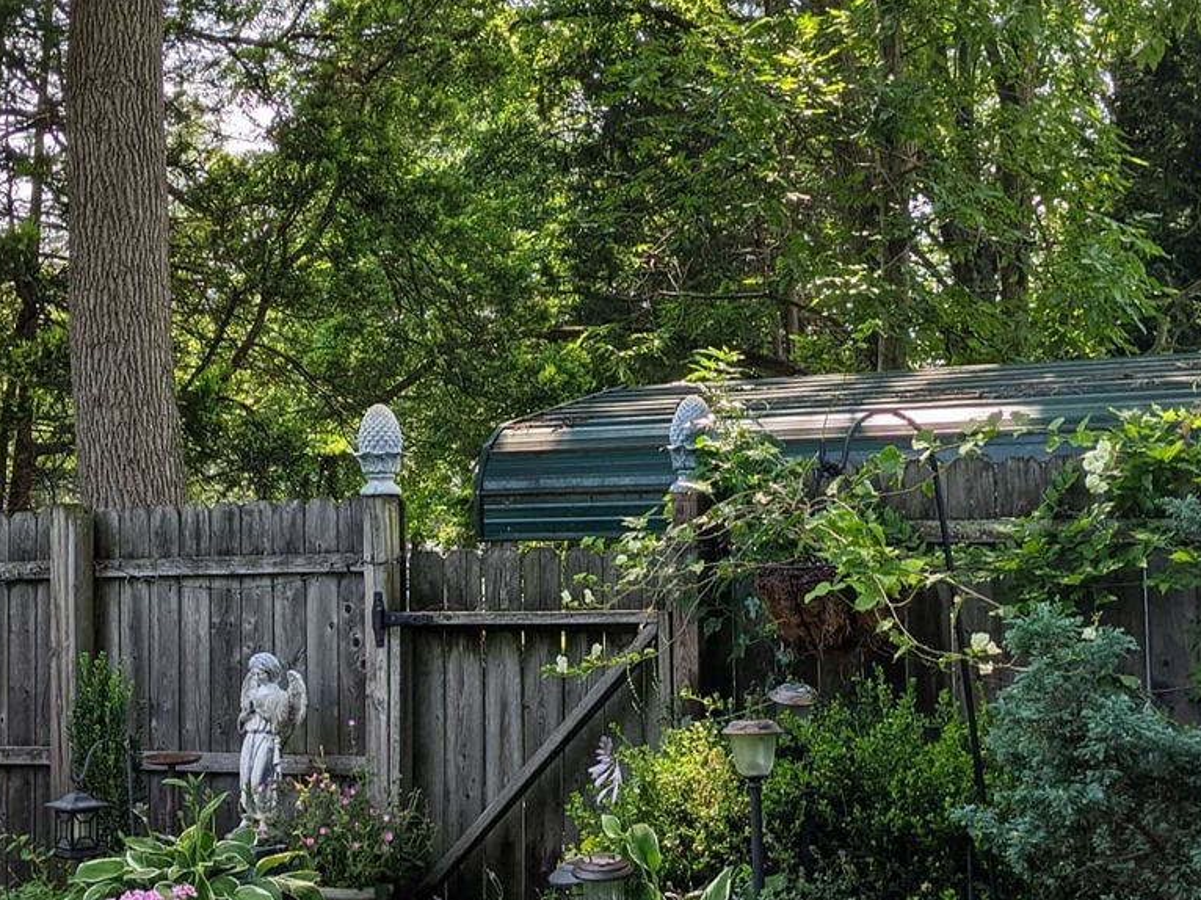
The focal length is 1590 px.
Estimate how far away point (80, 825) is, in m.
5.852
